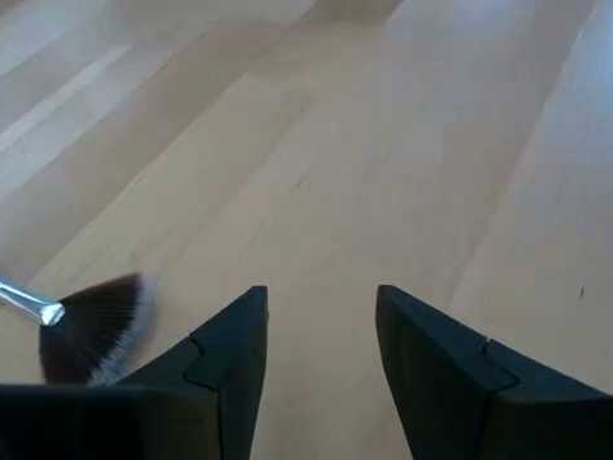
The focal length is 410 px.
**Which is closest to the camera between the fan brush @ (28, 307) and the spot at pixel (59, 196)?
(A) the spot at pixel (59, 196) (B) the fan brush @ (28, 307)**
(B) the fan brush @ (28, 307)

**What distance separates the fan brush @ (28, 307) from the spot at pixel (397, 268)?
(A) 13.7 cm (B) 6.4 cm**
(A) 13.7 cm

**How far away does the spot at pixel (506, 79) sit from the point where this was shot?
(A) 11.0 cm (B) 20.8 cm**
(B) 20.8 cm

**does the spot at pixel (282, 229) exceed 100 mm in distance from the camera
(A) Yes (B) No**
(A) Yes

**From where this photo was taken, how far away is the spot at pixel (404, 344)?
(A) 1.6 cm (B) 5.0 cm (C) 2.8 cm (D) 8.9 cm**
(D) 8.9 cm

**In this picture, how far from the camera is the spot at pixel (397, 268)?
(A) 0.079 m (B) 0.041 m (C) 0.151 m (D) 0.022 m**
(C) 0.151 m

